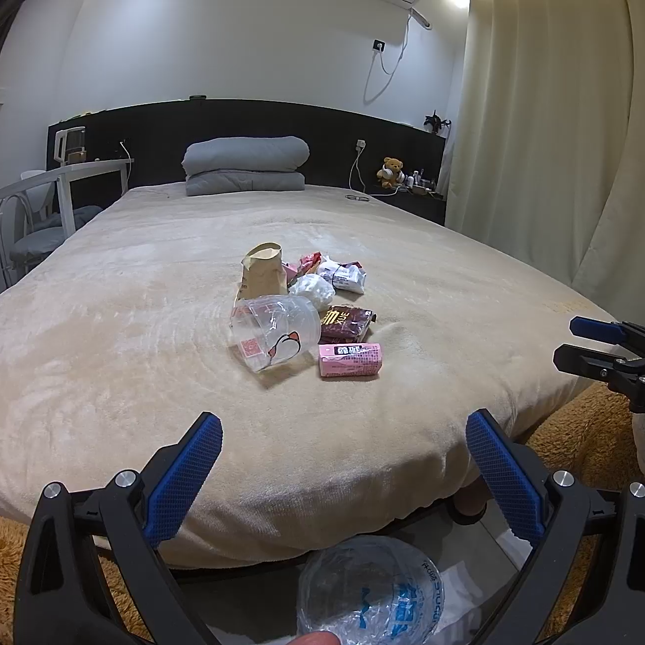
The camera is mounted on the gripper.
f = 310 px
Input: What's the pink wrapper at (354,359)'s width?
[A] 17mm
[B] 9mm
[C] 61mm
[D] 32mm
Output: D
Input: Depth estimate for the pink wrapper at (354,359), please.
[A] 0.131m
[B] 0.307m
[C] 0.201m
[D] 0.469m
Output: B
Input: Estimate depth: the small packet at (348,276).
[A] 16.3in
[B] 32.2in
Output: A
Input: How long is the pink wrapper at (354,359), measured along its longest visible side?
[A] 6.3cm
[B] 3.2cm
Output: A
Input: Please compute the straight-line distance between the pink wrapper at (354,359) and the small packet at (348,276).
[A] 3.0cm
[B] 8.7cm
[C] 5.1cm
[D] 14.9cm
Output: D
